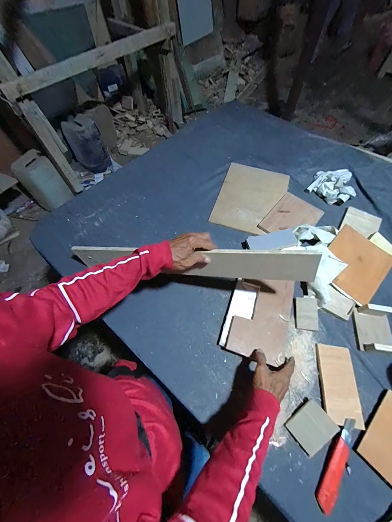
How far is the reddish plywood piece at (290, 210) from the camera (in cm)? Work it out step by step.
Edges: (297, 197), (266, 233)
Actual size across the line of sight ≈ 16.7 cm
Size in pixels = √((297 - 266)² + (233 - 197)²) = 48 px
Focal length ≈ 210 px
Distance = focal length × actual size / size in pixels = 210 × 16.7 / 48 = 73.1 cm
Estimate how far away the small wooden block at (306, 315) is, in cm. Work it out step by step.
Edges: (306, 296), (307, 330)
Actual size across the line of sight ≈ 9.5 cm
Size in pixels = √((307 - 306)² + (330 - 296)²) = 34 px
Distance = focal length × actual size / size in pixels = 210 × 9.5 / 34 = 58.7 cm
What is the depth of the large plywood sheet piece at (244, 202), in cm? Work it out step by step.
Edges: (225, 174), (286, 192)
Actual size across the line of sight ≈ 23.9 cm
Size in pixels = √((286 - 225)² + (192 - 174)²) = 64 px
Distance = focal length × actual size / size in pixels = 210 × 23.9 / 64 = 78.4 cm
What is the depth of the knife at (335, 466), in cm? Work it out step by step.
Edges: (348, 418), (322, 512)
Actual size across the line of sight ≈ 20.5 cm
Size in pixels = √((348 - 322)² + (512 - 418)²) = 98 px
Distance = focal length × actual size / size in pixels = 210 × 20.5 / 98 = 43.9 cm
